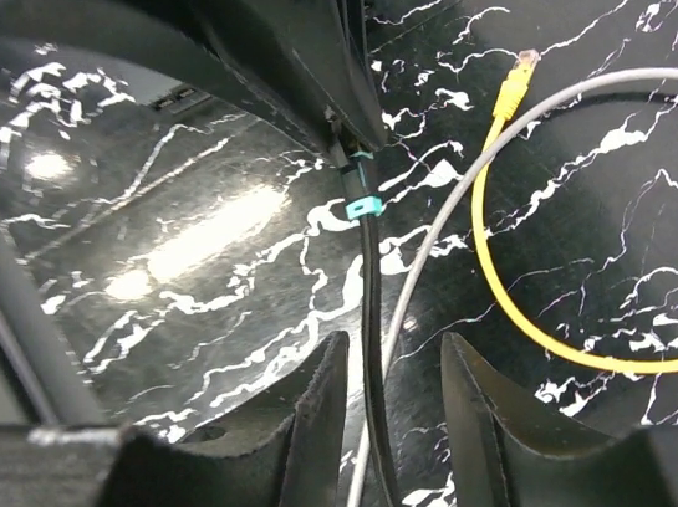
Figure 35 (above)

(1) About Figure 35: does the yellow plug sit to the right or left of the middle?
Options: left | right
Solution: right
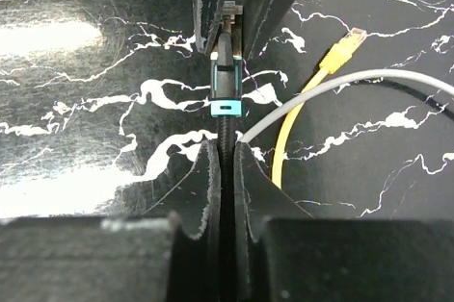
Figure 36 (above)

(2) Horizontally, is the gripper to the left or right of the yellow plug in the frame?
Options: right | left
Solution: left
